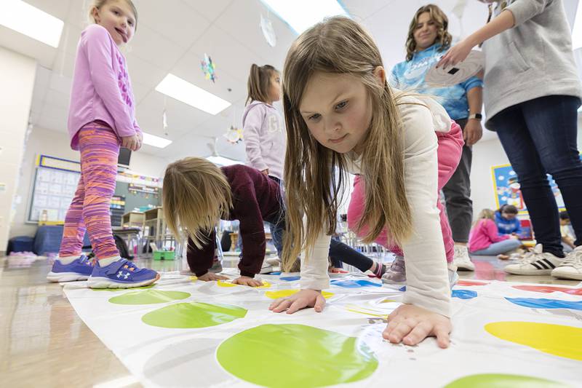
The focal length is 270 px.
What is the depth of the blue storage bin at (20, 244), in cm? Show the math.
Endpoints: (7, 246), (34, 243)
Actual size ≈ 34.6 cm
Size in pixels = sqrt((34 - 7)^2 + (246 - 243)^2) = 27 px
Distance = focal length * actual size / size in pixels = 270 * 34.6 / 27 = 346.0 cm
